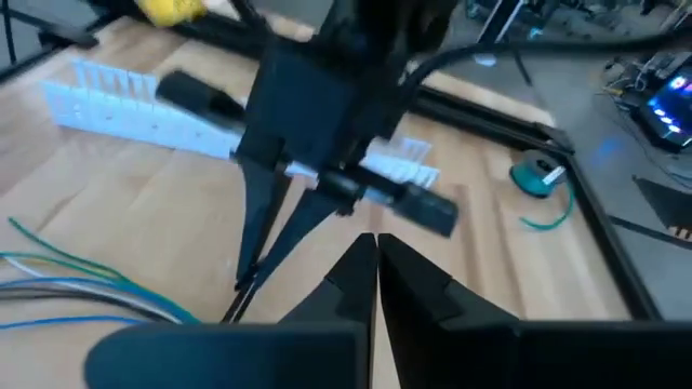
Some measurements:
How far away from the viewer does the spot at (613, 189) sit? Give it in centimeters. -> Roughly 197.5 centimeters from the viewpoint.
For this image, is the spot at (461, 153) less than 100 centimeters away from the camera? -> yes
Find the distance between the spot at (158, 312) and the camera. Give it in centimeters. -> Somewhere near 25.7 centimeters.
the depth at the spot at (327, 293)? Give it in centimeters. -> About 6.6 centimeters.
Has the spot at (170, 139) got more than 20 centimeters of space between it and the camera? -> yes
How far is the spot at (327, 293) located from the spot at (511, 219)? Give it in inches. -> They're about 17.3 inches apart.
